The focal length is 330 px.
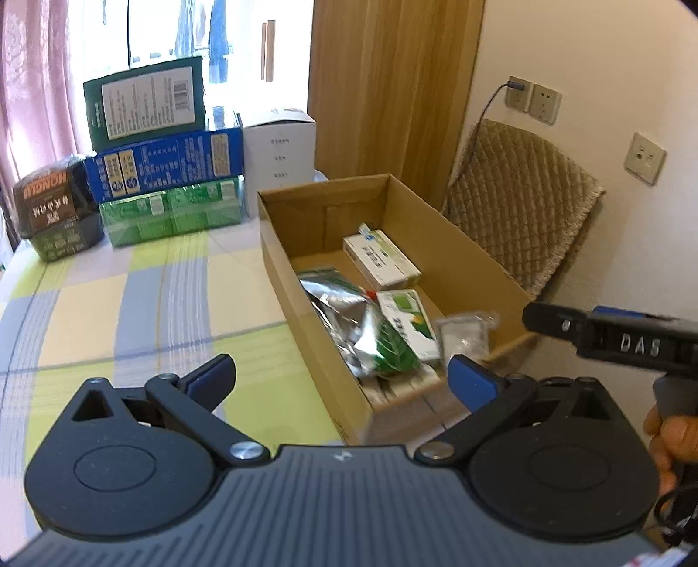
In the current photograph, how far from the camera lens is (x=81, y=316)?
0.369m

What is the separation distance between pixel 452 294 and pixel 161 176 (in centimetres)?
47.5

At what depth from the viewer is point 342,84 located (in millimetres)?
645

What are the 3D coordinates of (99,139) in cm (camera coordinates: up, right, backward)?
(21.4, -37.3, -36.4)

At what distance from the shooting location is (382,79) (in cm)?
67.2

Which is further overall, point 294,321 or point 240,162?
point 240,162

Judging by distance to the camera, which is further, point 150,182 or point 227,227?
point 227,227

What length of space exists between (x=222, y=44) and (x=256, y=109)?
4.771ft

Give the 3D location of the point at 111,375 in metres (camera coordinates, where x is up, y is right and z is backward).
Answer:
(-0.119, -0.284, -0.314)

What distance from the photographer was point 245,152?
49.9cm

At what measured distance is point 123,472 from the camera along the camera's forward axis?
44mm

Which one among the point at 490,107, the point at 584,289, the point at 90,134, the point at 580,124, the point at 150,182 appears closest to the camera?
the point at 90,134

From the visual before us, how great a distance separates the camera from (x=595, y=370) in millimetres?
601

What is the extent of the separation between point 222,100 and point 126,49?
28.69 inches

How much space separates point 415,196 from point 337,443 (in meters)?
0.325

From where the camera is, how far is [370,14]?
54.7cm

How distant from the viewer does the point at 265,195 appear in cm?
41.0

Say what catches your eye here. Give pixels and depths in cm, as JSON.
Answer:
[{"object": "cardboard box", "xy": [458, 257], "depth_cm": 38.1}]
